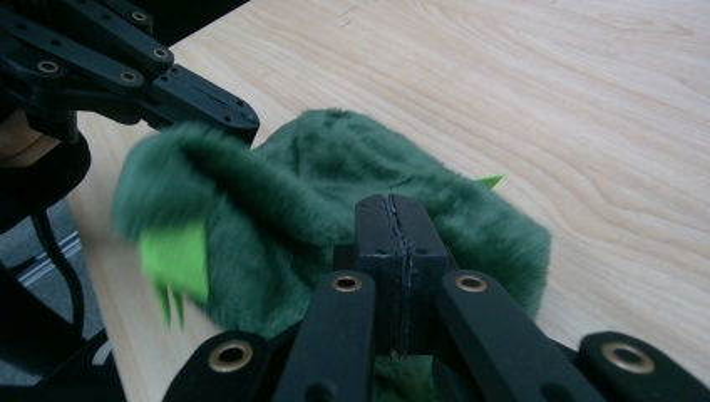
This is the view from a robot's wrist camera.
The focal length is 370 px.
* **pixel (171,242) vs pixel (555,193) nearer:** pixel (171,242)
* **farther from viewpoint pixel (591,252) vs pixel (518,369):** pixel (591,252)
* **pixel (612,379) camera depth (cm):** 5
* **depth order pixel (473,309) vs pixel (595,178) - farther:** pixel (595,178)
* **Euclidean distance pixel (595,178) to pixel (591,252) (cm):** 5
